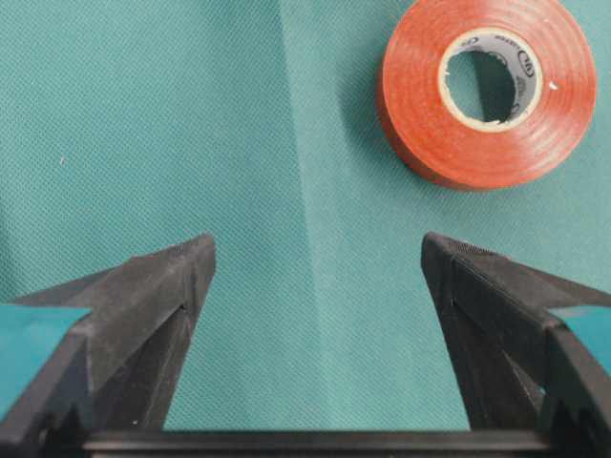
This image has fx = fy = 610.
Guess how far the spot at pixel [502, 135] is from the lens.
Answer:
206 mm
The spot at pixel [291, 202] is how far from the camera?
Answer:
223 mm
Need the farther of the spot at pixel [139, 119] and the spot at pixel [452, 280] from the camera.
Answer:
the spot at pixel [139, 119]
